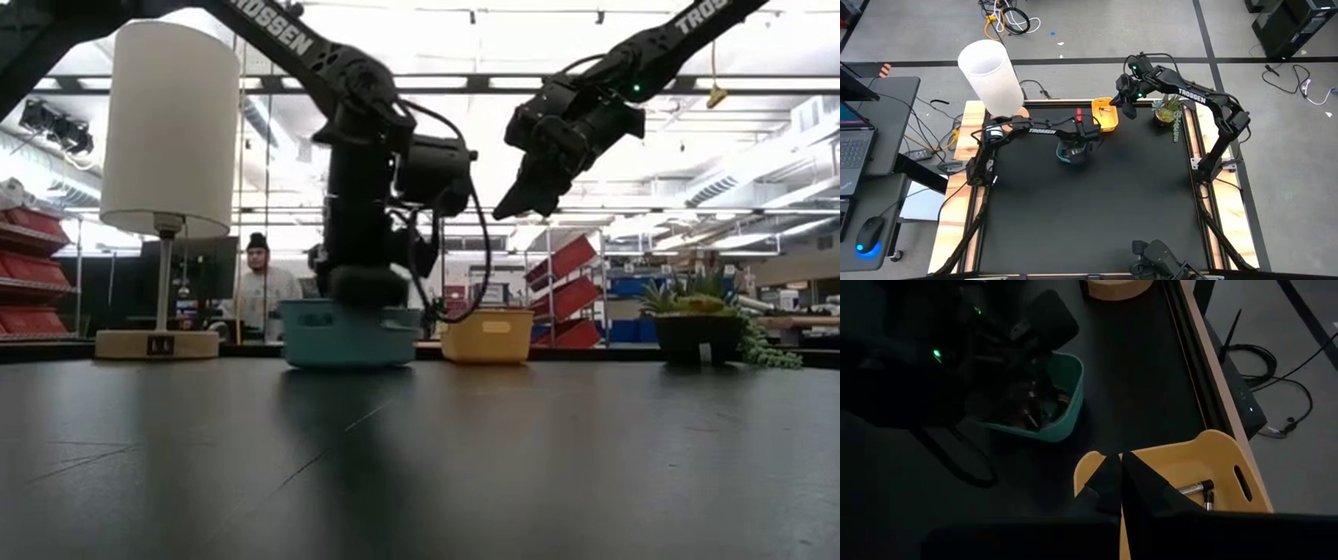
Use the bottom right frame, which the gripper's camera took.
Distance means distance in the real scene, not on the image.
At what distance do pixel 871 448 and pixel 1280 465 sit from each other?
4.185ft

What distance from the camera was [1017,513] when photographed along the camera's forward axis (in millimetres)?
285

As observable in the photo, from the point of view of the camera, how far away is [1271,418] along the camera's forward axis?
1.119 m

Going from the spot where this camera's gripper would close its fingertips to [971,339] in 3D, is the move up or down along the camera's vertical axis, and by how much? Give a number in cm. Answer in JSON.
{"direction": "up", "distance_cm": 8.5}

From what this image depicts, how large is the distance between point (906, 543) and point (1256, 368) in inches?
57.04

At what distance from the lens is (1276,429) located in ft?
3.572

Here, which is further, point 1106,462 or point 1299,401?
point 1299,401

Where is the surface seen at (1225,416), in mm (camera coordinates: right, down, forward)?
(156, -5, 292)

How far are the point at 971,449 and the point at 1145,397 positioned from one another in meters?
0.242

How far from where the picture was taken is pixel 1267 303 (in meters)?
1.506

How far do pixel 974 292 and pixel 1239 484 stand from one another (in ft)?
1.874

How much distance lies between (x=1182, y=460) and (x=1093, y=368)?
0.605ft

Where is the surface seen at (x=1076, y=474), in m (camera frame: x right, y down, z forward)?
(-0.013, 0.049, 0.231)

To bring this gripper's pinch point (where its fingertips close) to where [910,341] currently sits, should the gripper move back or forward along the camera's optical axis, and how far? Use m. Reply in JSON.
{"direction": "forward", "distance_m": 0.033}

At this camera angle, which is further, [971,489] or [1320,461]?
[1320,461]

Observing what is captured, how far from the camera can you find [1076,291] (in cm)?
47.5

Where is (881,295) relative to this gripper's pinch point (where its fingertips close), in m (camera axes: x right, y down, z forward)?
(-0.129, -0.090, 0.033)

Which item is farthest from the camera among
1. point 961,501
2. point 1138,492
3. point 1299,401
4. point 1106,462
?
point 1299,401

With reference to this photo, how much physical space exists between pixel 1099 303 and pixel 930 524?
0.419 meters

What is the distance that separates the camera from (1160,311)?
1.377ft

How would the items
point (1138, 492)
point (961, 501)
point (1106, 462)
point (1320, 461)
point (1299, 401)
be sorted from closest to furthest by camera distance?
point (1138, 492)
point (1106, 462)
point (961, 501)
point (1320, 461)
point (1299, 401)

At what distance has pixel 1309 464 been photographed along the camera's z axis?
1007mm

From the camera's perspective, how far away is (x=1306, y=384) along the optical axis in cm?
118.5

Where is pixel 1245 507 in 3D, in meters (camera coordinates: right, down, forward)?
(0.138, 0.078, 0.224)

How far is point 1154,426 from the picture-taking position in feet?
1.040

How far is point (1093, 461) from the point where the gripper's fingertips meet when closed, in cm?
14.3
